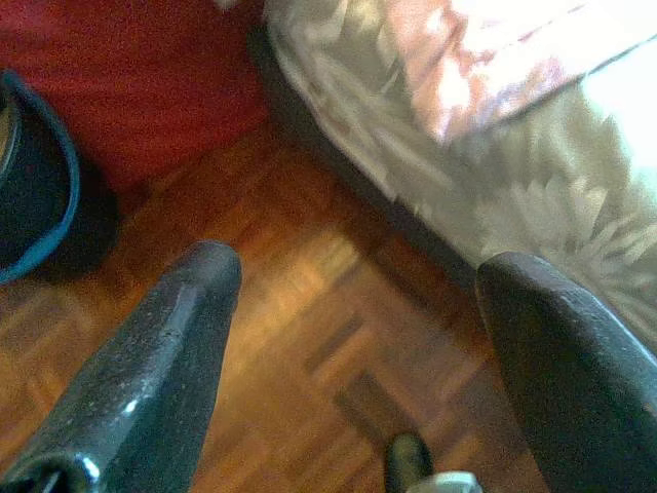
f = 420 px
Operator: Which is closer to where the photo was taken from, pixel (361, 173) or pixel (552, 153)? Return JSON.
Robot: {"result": "pixel (552, 153)"}
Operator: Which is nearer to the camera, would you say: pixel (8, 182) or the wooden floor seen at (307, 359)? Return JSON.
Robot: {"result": "pixel (8, 182)"}
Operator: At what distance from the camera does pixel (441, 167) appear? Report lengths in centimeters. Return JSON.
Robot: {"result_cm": 40.8}
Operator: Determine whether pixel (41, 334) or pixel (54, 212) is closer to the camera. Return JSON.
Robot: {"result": "pixel (54, 212)"}
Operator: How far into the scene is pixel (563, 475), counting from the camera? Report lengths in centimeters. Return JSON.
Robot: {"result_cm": 6.8}
